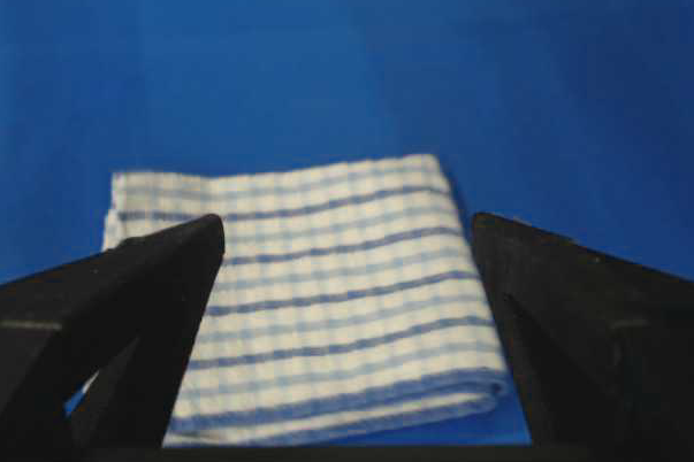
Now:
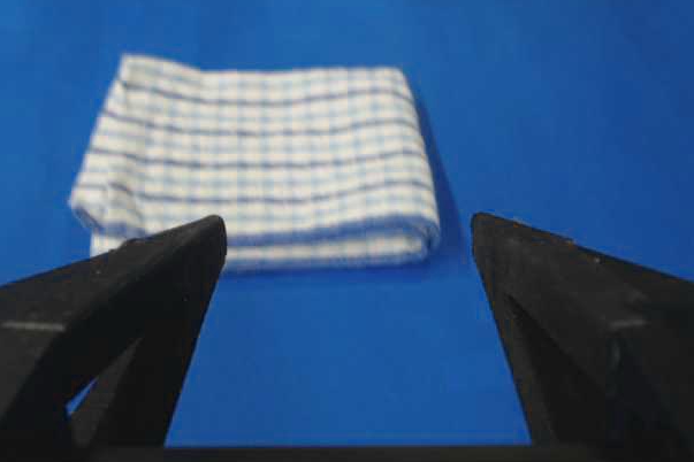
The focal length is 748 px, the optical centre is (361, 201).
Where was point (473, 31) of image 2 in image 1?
[501, 80]
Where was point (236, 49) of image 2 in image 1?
[238, 137]
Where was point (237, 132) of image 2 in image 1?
[258, 258]
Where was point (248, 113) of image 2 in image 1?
[265, 229]
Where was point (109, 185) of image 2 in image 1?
hidden
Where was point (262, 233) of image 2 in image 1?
[307, 401]
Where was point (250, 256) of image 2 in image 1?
[295, 428]
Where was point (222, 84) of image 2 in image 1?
[231, 192]
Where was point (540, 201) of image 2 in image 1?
hidden
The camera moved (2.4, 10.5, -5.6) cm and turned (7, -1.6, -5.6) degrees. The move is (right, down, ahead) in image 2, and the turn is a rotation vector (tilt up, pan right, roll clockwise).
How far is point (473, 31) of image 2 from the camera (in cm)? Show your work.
In image 1: (501, 80)
Lens distortion: small
Without the rotation = (501, 80) rotated by (-7, 1.6, 5.6) degrees = (528, 187)
Shift in y = 187 − 31 = 156 px
Pixels from centre = 187 − 201 = -14 px
Depth = (focal length × move down − pixels from centre × move ahead) / shift = (748 × 10.5 − (-14) × (-5.6)) / 156 = (7854 − 78.4) / 156 = 7775.6 / 156 = 49.8 cm
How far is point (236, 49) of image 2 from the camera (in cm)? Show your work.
In image 1: (238, 137)
Lens distortion: small
Without the rotation = (238, 137) rotated by (-7, 1.6, 5.6) degrees = (262, 218)
Shift in y = 218 − 49 = 169 px
Pixels from centre = 218 − 201 = 17 px
Depth = (focal length × move down − pixels from centre × move ahead) / shift = (748 × 10.5 − 17 × (-5.6)) / 169 = (7854 − (-95.2)) / 169 = 7949.2 / 169 = 47.0 cm
